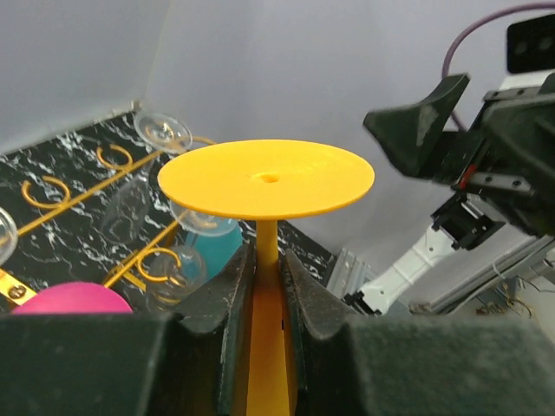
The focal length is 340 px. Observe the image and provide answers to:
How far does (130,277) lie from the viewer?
0.62 meters

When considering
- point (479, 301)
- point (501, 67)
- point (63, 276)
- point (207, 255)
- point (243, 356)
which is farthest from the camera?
point (479, 301)

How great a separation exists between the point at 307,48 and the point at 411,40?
221 mm

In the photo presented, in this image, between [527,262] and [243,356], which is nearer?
[243,356]

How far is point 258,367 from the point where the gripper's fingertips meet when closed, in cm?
4.6

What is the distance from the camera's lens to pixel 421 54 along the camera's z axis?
659 millimetres

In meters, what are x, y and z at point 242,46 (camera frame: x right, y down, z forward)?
(-0.070, -0.399, 0.823)

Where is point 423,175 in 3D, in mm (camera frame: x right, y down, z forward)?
(131, -30, 292)

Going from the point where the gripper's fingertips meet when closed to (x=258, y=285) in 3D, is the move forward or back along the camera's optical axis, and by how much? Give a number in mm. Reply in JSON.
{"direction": "back", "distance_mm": 21}

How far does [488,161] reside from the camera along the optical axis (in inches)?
10.46

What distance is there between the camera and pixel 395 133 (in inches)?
10.57

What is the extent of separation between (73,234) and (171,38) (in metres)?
0.58

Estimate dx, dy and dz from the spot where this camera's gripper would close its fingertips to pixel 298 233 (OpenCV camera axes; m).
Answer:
(0.078, 0.045, 0.791)

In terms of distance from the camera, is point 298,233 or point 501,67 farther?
point 298,233

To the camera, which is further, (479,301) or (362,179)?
(479,301)

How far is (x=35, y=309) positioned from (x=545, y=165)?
12.36 inches

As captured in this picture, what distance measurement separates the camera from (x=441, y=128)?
291 mm

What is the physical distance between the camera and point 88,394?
0.097 feet

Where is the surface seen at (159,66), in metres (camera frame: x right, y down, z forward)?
(-0.311, -0.403, 0.946)

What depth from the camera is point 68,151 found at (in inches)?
29.80

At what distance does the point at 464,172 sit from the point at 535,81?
0.296 feet

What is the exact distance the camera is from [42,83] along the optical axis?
68.6 centimetres

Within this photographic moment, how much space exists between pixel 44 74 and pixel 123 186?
26.8 cm

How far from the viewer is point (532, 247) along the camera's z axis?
2.439 feet

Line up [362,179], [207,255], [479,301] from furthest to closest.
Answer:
[479,301] > [207,255] > [362,179]

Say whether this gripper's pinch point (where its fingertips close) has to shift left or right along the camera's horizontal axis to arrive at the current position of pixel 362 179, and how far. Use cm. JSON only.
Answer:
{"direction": "right", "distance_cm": 3.2}

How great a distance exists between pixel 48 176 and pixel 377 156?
0.72 meters
